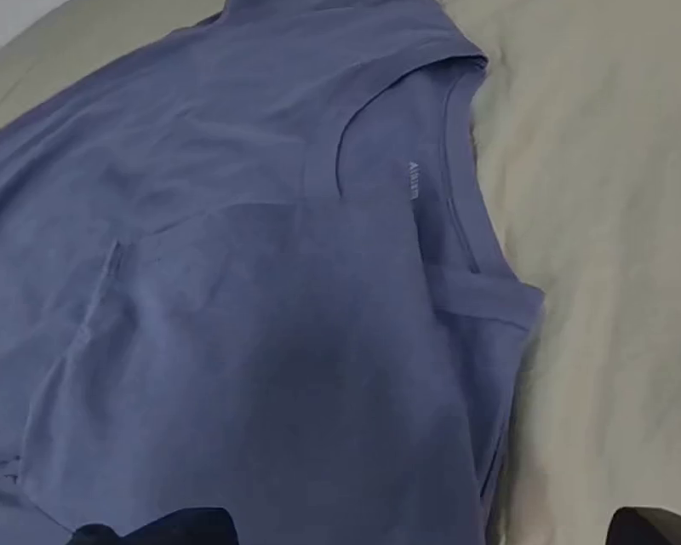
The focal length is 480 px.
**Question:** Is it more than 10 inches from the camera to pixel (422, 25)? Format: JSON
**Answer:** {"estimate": true}

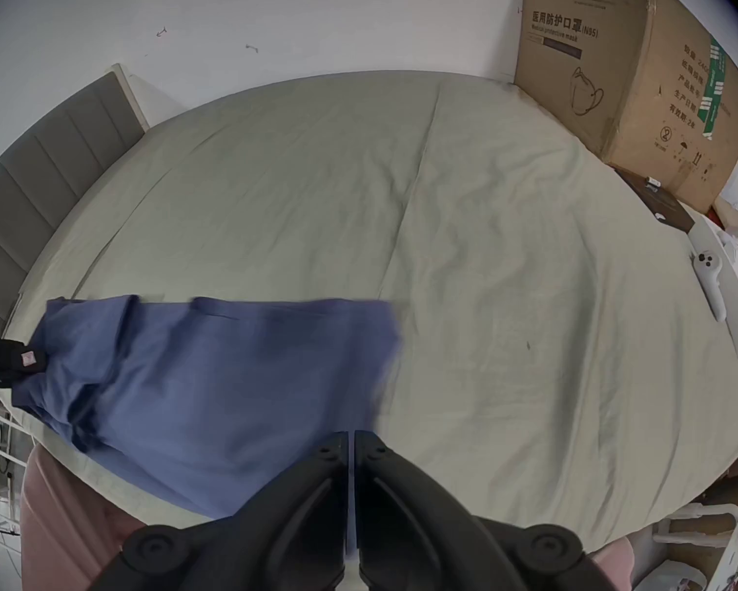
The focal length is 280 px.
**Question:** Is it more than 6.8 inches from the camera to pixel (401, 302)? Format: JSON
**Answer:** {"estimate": true}

